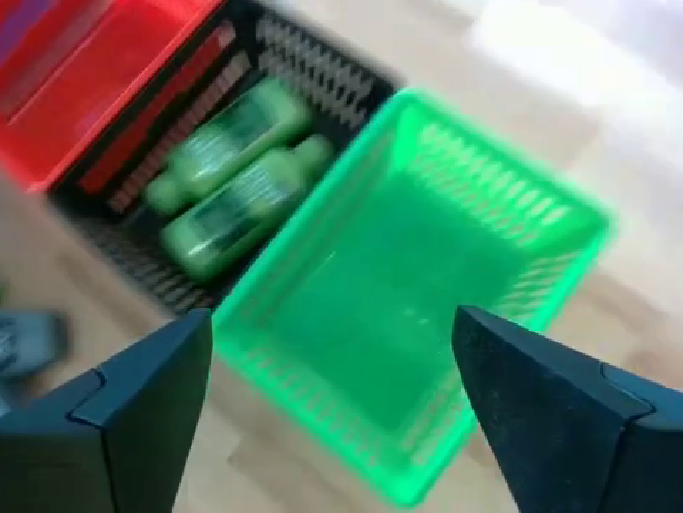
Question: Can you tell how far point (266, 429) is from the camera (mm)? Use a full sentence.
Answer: Relative to the camera, point (266, 429) sits at a depth of 243 millimetres.

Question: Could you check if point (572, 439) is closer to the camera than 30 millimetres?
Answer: no

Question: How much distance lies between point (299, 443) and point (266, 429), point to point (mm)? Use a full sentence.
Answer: Taking depth into account, point (299, 443) and point (266, 429) are 19 millimetres apart.

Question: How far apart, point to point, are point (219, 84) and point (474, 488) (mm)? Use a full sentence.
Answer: Measured point to point, point (219, 84) and point (474, 488) are 259 millimetres apart.

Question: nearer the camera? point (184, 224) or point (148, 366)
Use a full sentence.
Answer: Of point (184, 224) and point (148, 366), the camera is closer to point (148, 366).

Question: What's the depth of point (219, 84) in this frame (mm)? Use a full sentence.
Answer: Point (219, 84) appears at a camera distance of 270 millimetres.

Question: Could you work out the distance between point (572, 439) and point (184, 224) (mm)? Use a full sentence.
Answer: The segment joining point (572, 439) and point (184, 224) has a length of 210 millimetres.

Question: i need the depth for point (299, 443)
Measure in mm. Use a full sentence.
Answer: The depth of point (299, 443) is 242 millimetres.

